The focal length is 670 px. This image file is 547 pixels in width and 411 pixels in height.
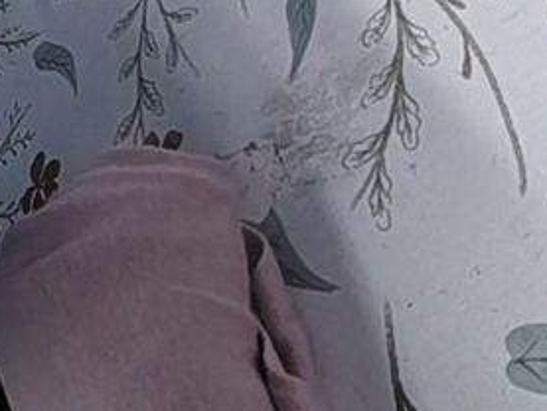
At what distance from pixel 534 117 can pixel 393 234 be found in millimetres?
29

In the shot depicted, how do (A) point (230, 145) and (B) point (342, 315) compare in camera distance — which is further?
(A) point (230, 145)

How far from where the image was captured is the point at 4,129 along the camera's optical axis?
0.190 m

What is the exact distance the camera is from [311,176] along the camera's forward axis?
11.9cm

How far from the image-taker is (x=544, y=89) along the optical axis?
0.096 m

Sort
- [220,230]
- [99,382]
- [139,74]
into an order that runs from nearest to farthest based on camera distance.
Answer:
[99,382]
[220,230]
[139,74]

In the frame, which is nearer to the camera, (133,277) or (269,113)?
(133,277)

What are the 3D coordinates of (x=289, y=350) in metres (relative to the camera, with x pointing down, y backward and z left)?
(0.024, -0.110, -0.003)

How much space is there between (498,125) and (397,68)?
0.022 m

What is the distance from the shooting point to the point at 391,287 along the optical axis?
0.346ft

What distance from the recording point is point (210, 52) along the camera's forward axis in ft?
0.464

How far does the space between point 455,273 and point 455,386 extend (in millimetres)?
17

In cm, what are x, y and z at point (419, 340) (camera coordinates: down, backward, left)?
(2.0, -10.0, -2.3)

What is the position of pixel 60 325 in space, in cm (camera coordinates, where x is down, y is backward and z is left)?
(1.8, -9.6, 3.2)

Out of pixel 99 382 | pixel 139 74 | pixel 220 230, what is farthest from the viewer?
pixel 139 74

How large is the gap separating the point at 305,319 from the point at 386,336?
0.62 inches

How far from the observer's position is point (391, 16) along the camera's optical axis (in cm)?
11.5

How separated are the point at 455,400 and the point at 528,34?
56mm

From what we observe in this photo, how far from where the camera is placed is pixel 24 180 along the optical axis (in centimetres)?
17.8

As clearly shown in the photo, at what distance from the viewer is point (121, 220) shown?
0.342 feet

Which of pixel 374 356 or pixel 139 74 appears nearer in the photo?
pixel 374 356

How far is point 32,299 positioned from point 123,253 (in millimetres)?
16

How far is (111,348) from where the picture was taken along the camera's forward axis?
9.4 cm
